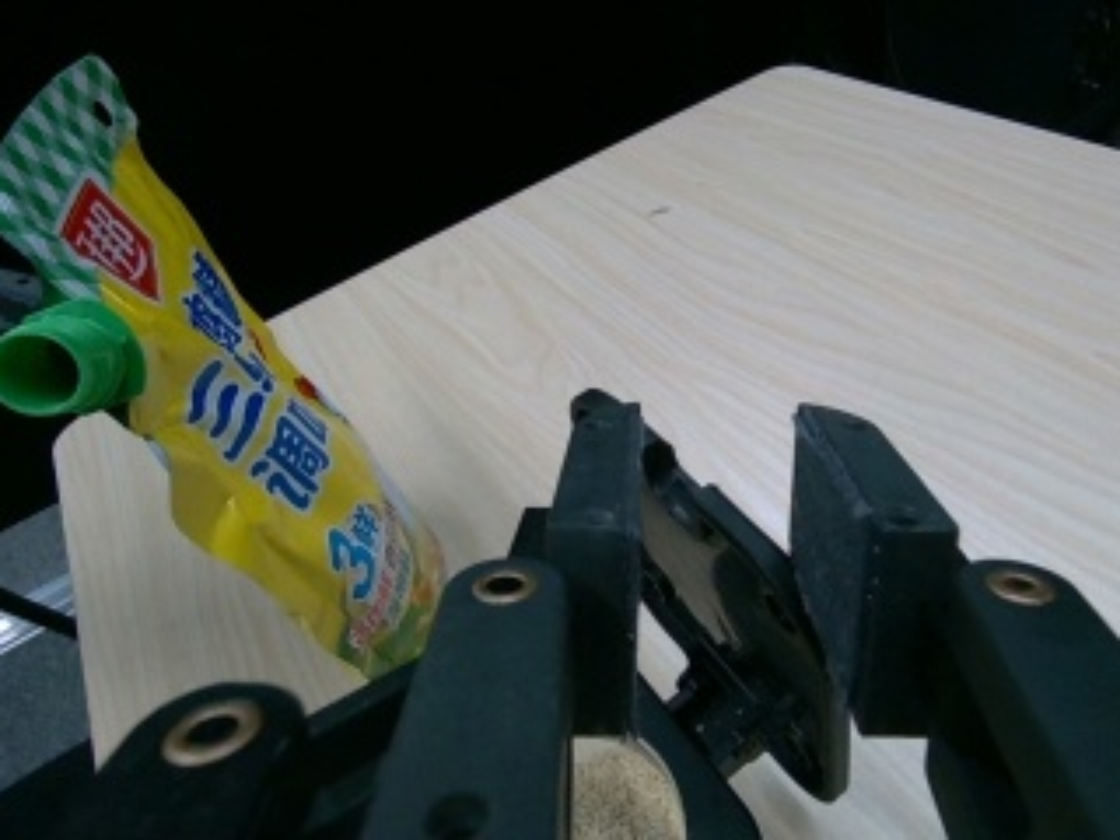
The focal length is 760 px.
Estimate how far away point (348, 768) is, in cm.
6.4
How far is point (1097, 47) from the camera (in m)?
1.483
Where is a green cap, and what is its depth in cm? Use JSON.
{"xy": [64, 362], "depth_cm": 14.2}
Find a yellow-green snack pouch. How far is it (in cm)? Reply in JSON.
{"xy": [152, 351], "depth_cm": 15.6}
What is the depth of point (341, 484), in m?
0.220
